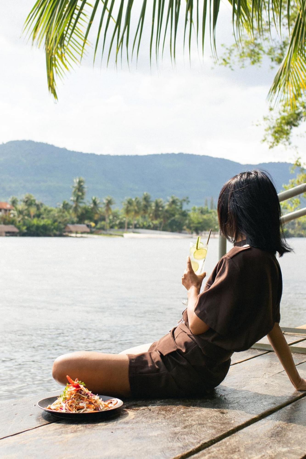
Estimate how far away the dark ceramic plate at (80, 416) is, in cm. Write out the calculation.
Edge pixels: (37, 405), (123, 404)
Real span ≈ 36.5 cm
Span in the image = sqrt((123 - 37)^2 + (405 - 404)^2) = 86 px
Focal length ≈ 490 px
Depth = focal length * real span / span in the image = 490 * 36.5 / 86 = 208.0 cm
